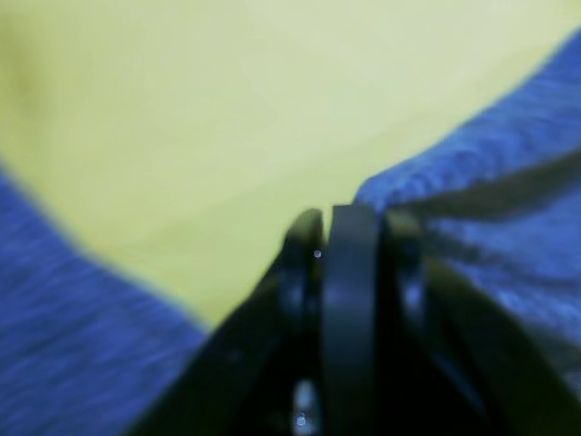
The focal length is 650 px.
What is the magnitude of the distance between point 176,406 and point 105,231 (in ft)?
0.628

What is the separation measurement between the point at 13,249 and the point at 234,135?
0.091 meters

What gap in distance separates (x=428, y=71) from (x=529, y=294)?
0.105m

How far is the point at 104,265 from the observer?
0.827 ft

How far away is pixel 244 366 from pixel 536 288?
15.7 centimetres

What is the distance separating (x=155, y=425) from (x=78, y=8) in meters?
0.264

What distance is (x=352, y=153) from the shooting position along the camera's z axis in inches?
10.03

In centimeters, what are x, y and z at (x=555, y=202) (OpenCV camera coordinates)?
(9.8, -0.6, 22.9)

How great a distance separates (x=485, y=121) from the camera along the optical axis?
0.814 feet

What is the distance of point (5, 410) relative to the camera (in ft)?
0.766

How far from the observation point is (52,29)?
0.300 m

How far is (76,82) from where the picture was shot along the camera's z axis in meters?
0.288

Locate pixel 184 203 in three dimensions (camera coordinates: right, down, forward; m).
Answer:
(-0.038, -0.005, 0.257)

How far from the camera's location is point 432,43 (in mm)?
271

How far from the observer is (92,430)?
0.225 metres

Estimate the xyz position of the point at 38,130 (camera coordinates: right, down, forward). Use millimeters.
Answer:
(-96, -33, 282)

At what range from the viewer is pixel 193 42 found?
11.29 inches

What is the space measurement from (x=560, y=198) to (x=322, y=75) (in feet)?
0.352
